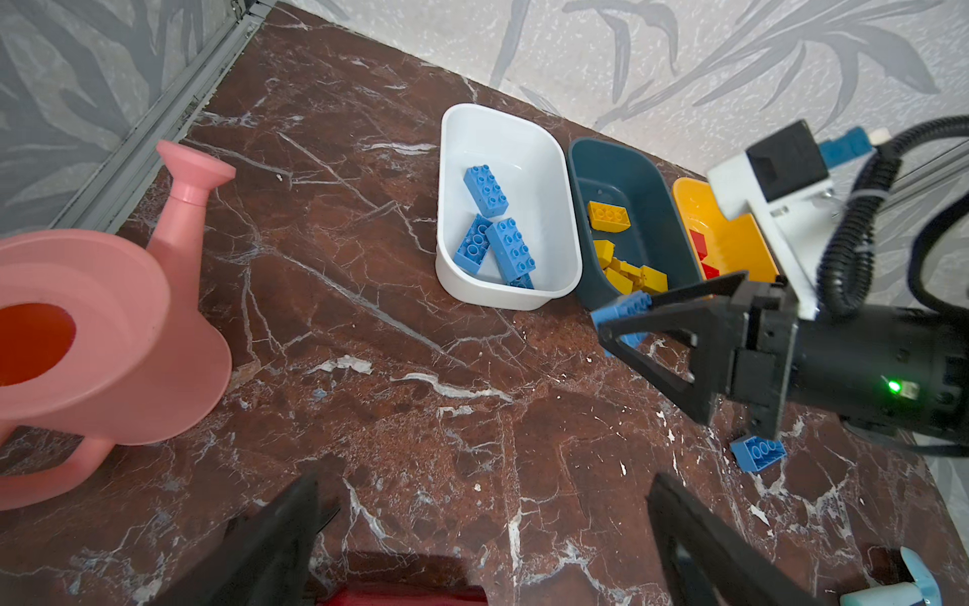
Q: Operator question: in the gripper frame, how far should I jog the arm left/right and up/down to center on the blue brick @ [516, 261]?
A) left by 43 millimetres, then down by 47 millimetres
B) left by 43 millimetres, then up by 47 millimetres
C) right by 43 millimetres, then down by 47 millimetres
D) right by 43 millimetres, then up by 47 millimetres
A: C
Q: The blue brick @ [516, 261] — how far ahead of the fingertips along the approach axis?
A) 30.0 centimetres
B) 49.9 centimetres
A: A
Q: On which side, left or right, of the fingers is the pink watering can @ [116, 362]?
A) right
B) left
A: B
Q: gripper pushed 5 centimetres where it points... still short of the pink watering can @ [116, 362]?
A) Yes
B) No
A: A
